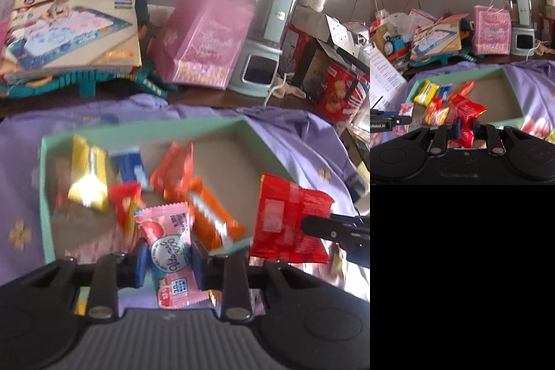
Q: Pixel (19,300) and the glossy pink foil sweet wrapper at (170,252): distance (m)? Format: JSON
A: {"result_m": 0.106}
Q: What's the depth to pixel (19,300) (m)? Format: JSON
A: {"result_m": 0.053}
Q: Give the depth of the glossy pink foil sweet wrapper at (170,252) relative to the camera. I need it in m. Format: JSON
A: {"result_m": 0.150}
